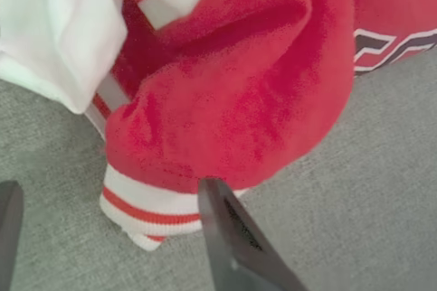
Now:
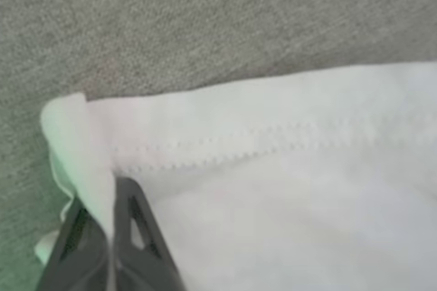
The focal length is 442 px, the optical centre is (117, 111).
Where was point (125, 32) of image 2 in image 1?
out of view
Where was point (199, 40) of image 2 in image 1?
out of view
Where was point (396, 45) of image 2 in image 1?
out of view
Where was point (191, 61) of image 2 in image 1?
out of view
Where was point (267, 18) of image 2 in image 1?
out of view
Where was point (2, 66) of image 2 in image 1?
out of view
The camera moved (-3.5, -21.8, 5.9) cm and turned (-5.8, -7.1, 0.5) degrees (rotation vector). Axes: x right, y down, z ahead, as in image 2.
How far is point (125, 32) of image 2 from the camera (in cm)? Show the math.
In image 1: out of view, so can't triangulate
Estimated depth ~ 12.6 cm
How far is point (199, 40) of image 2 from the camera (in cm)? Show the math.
In image 1: out of view, so can't triangulate
Estimated depth ~ 12.8 cm
